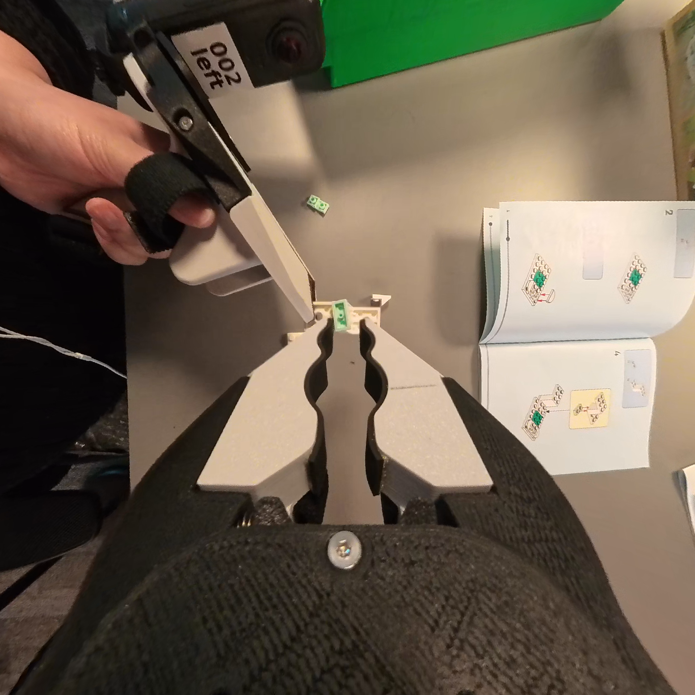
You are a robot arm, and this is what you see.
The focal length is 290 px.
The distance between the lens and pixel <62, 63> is 17.5 centimetres.
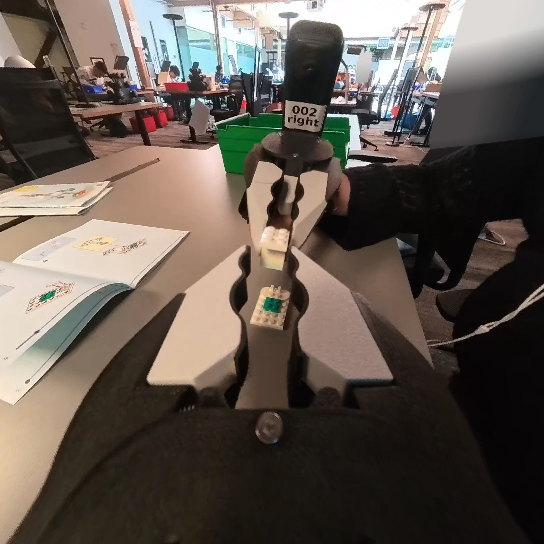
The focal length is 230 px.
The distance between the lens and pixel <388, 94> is 451.1 centimetres.
